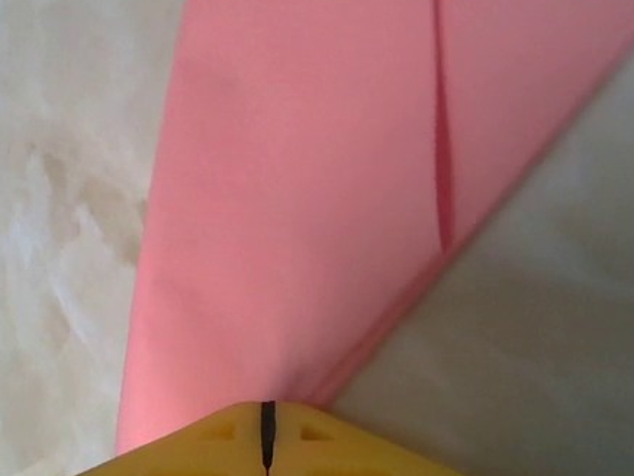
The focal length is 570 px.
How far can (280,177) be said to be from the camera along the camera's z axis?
0.090m

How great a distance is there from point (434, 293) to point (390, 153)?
0.020m

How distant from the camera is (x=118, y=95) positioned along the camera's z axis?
0.110 meters

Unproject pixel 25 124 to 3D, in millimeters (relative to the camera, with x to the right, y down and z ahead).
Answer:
(-71, -28, 131)

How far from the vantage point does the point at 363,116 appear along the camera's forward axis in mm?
80

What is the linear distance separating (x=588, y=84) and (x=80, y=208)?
0.335 feet

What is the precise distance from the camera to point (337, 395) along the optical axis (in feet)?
0.299

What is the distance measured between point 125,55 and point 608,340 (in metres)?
0.093

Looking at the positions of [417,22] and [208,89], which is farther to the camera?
[208,89]

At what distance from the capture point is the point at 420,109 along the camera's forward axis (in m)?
0.076

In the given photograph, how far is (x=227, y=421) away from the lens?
8.2 centimetres

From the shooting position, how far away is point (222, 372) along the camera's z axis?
4.04 inches

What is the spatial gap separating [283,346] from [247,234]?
0.019 metres

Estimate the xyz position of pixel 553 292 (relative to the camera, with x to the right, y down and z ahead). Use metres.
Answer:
(0.028, 0.006, 0.070)

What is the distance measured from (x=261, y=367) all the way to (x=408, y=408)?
26 millimetres

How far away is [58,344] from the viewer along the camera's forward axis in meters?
0.138

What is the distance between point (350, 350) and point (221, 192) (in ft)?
0.113

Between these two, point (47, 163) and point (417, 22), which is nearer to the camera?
point (417, 22)

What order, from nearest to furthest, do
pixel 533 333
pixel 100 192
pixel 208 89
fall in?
pixel 533 333 < pixel 208 89 < pixel 100 192

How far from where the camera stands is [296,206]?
8.9 cm

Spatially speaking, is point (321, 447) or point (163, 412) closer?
point (321, 447)

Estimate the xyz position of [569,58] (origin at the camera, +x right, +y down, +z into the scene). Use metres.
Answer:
(0.028, -0.020, 0.065)

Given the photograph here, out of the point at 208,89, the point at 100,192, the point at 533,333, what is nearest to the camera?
the point at 533,333
